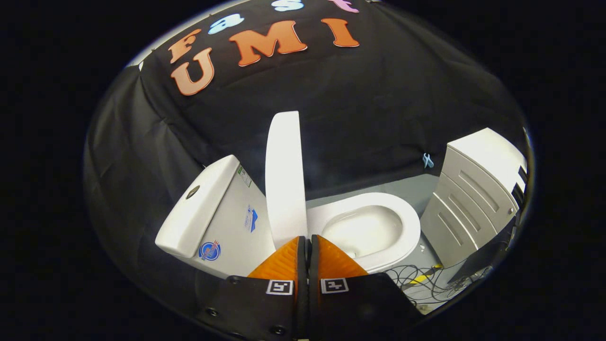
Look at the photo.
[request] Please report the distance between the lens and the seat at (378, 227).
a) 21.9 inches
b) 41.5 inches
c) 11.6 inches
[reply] a
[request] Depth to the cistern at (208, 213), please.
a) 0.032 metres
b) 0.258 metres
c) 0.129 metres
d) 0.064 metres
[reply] b
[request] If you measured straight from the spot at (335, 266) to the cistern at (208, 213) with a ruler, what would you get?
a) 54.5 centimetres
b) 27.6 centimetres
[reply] b
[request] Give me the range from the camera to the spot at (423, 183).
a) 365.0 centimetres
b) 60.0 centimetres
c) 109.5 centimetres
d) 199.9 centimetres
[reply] c
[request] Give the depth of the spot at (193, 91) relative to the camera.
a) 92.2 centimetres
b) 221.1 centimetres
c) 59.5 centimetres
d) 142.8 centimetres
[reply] c
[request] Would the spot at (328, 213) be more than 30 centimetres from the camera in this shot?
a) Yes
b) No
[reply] a
